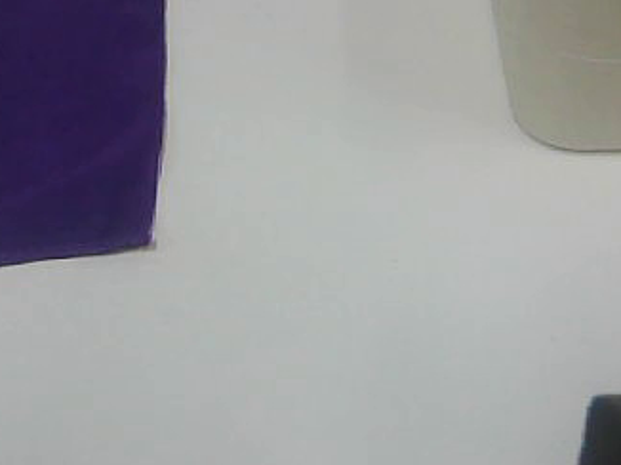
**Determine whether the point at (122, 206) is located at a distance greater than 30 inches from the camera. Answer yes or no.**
No.

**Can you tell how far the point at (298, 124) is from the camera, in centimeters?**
49.8 centimeters.

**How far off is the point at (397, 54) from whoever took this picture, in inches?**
20.9 inches.

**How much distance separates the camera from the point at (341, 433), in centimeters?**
38.7 centimeters.

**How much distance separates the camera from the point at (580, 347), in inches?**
16.2 inches.

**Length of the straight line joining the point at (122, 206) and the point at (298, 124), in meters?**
0.102 meters.

